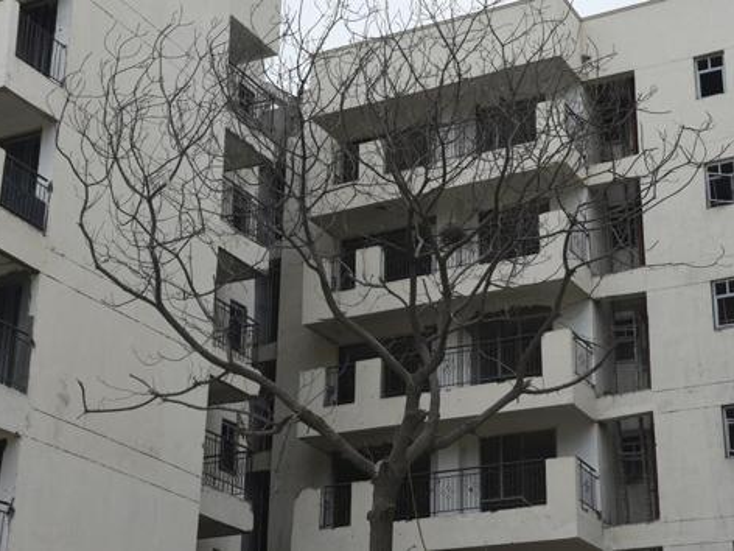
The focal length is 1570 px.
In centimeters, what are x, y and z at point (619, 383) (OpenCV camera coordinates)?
(529, 226, 3275)

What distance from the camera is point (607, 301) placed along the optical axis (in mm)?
33352

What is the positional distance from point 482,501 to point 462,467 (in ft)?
3.24

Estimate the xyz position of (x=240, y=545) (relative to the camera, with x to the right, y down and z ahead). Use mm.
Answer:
(-2754, 5864, 34235)

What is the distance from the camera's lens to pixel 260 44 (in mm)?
33598

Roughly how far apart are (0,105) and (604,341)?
13.4 meters

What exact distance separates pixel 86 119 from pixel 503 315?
10620mm

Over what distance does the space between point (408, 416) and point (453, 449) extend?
1615 cm

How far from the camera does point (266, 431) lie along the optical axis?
17.7 m

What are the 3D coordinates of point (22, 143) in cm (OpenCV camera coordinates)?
(-627, -239, 2877)

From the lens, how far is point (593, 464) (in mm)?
31802

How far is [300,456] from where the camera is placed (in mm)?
34985

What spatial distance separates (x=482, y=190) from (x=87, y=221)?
8579mm

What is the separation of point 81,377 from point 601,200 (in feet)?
36.4

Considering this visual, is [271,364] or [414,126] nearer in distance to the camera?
[414,126]

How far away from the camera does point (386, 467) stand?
1692 centimetres

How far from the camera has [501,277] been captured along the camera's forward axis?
32628 mm

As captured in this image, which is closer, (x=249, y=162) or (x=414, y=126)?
(x=414, y=126)

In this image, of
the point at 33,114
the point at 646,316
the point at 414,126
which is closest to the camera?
the point at 414,126

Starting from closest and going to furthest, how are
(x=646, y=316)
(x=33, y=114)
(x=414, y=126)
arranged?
(x=414, y=126) → (x=33, y=114) → (x=646, y=316)

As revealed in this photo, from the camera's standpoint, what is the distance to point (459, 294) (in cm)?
3195

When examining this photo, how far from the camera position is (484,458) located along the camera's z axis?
33199 millimetres
